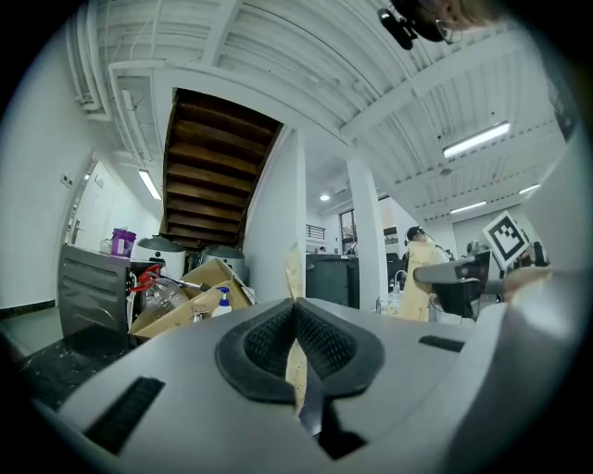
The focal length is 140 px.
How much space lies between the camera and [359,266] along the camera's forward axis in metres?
1.432

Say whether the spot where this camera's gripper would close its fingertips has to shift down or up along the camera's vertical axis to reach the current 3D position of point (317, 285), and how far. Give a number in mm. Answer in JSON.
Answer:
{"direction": "down", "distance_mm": 404}

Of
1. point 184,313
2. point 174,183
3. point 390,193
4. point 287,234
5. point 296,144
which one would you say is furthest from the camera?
point 390,193

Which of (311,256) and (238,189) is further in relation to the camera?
(238,189)

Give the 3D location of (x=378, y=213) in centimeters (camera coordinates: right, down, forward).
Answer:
(96.9, -23.4, 147.0)

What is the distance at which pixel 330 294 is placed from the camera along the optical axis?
1165mm

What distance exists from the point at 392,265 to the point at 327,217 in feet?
14.630

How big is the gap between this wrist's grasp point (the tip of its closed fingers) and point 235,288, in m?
0.504

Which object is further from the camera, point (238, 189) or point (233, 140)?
point (238, 189)

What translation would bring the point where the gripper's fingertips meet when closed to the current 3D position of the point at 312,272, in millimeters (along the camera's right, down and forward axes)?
(150, 294, 1095)

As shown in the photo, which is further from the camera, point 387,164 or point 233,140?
point 387,164

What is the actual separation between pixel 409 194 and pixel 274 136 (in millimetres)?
3361

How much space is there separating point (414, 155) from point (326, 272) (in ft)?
8.021

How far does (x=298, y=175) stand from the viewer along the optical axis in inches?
47.35

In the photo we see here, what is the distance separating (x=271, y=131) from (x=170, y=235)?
2204 millimetres

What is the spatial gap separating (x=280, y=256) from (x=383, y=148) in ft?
7.289

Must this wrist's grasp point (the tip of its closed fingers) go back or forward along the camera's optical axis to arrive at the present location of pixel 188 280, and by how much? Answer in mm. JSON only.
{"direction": "forward", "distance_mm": 690}

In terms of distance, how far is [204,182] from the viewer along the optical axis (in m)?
1.628

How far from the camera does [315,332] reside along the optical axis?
0.080m

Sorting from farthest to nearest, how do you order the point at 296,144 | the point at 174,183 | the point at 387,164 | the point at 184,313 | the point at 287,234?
the point at 387,164
the point at 174,183
the point at 296,144
the point at 287,234
the point at 184,313

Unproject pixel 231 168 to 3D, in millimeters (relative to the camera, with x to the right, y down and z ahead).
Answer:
(-802, -829, 1580)

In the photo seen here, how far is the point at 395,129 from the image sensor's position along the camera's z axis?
1382 millimetres

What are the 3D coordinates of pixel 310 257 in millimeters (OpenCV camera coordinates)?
(142, 217, 1226)

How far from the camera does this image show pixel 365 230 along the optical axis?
1.453 m

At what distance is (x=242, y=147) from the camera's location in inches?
56.57

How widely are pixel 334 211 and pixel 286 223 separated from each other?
5635 mm

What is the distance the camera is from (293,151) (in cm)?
135.3
